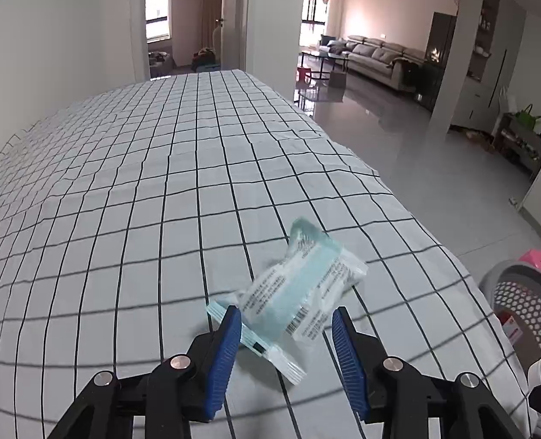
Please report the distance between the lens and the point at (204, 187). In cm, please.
29.5 cm
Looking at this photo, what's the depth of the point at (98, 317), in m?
0.171 m
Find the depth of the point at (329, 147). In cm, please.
37.2 cm
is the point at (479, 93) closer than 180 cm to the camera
No
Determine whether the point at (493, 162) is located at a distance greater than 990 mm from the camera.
Yes
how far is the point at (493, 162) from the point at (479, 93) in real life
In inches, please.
37.0 in
